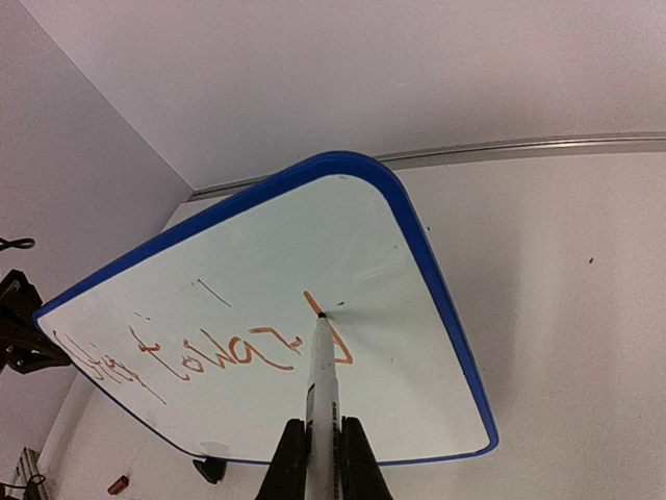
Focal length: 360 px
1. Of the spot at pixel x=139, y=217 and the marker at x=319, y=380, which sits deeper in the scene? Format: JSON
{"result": "spot at pixel x=139, y=217"}
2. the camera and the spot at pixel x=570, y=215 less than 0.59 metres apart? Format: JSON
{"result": true}
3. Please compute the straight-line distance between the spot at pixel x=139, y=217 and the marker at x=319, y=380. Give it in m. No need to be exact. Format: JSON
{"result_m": 0.80}
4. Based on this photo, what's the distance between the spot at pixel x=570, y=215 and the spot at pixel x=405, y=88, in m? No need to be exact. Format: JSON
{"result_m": 0.25}
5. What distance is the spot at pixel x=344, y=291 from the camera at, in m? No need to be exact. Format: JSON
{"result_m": 0.13}
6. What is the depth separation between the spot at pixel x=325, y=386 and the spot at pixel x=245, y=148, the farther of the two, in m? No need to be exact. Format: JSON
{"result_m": 0.54}
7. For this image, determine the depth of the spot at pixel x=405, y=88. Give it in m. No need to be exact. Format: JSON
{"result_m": 0.41}
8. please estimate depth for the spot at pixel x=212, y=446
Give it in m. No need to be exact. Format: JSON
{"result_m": 0.28}
